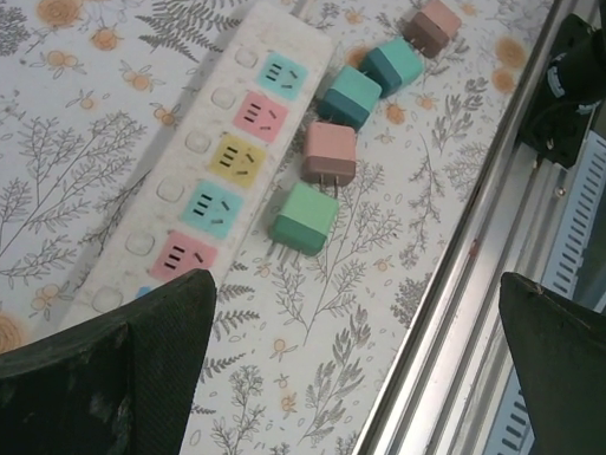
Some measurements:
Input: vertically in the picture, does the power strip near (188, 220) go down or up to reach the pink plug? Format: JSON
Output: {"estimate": "up"}
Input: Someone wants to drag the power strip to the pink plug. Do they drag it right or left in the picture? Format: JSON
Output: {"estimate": "right"}
